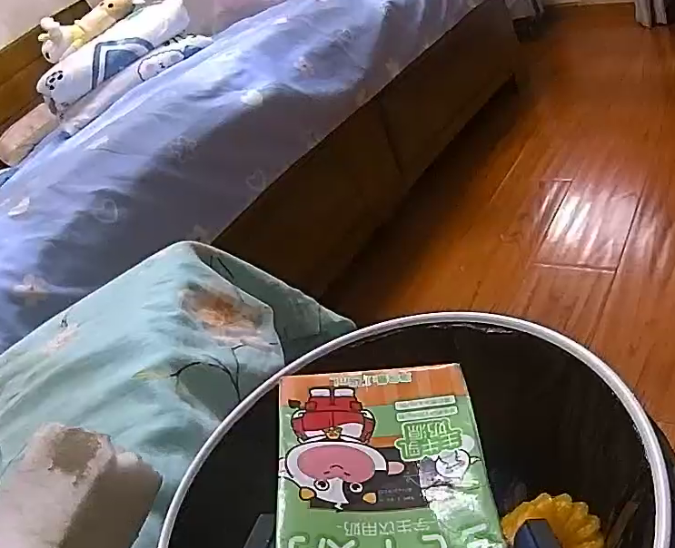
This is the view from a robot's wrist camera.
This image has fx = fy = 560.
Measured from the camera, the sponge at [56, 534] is 5 inches away.
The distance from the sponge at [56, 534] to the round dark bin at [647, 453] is 7 inches.
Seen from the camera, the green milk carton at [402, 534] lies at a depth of 4 inches.
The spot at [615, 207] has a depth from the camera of 40 inches.
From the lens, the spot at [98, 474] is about 6 inches away.
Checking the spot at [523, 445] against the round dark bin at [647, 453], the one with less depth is the round dark bin at [647, 453].
